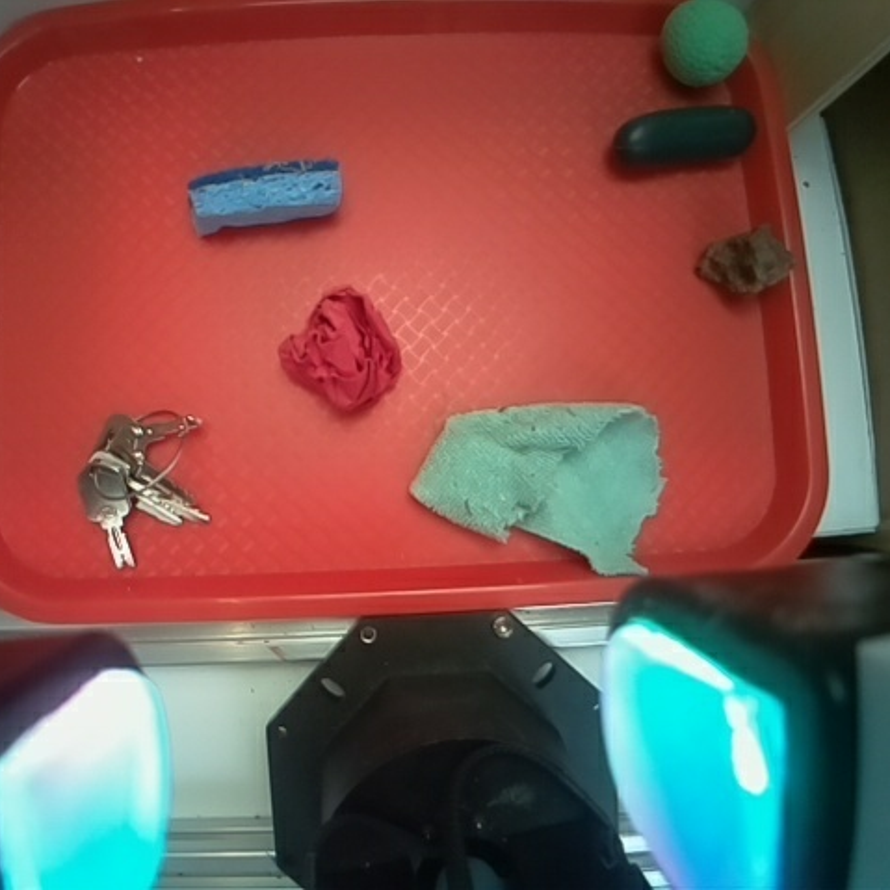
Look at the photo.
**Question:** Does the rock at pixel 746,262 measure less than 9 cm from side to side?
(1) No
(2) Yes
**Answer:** 2

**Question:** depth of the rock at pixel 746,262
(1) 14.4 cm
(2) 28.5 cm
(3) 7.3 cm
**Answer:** 2

